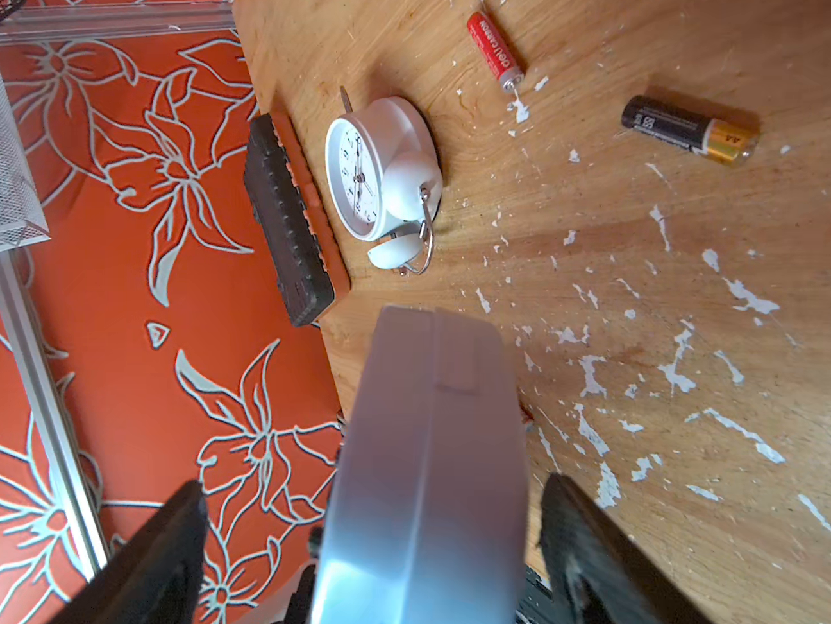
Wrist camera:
By how much, and which way, is the black battery at pixel (x=690, y=130) off to the side of the gripper?
[A] 12 centimeters left
[B] 12 centimeters right
-> [B] 12 centimeters right
camera view, up or down, to get the fingers pointed at the black battery at pixel (x=690, y=130)
[A] up
[B] down
-> [A] up
How far must the end effector move forward until its tips are level with the black battery at pixel (x=690, y=130)?
[A] 11 centimeters
[B] 19 centimeters
-> [A] 11 centimeters
